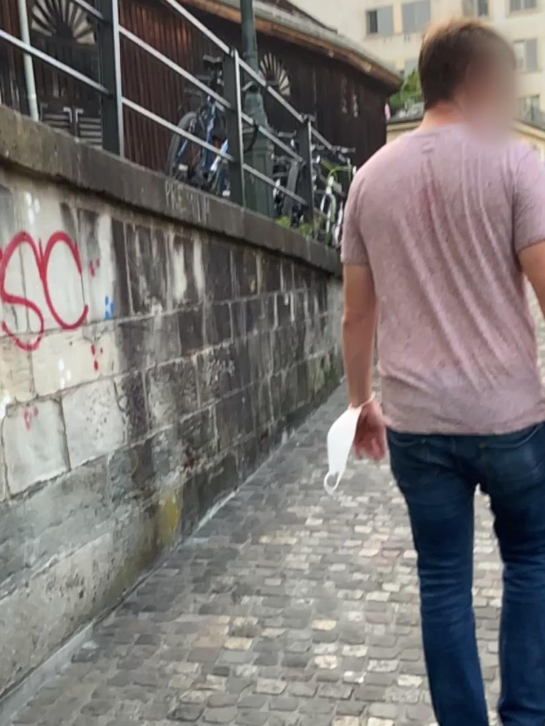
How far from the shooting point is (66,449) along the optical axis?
3.75 meters

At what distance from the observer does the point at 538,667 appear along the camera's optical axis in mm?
2564

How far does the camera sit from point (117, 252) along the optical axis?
435 centimetres

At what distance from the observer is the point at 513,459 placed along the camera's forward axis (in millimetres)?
2521

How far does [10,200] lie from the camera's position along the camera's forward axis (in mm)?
3462

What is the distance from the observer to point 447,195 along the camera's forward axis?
245 cm

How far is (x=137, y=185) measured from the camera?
443cm

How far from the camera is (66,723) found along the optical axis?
3.16 metres

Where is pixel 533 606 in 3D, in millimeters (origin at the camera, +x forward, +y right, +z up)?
(2574, 626, -584)

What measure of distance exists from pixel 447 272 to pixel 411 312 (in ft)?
0.42

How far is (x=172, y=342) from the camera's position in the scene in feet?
16.1

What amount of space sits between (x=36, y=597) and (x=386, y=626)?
1.22 m

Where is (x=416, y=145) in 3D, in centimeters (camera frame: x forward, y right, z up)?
(252, 33, 50)

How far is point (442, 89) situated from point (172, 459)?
265 cm

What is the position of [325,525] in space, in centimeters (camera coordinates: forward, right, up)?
(492, 24, -74)
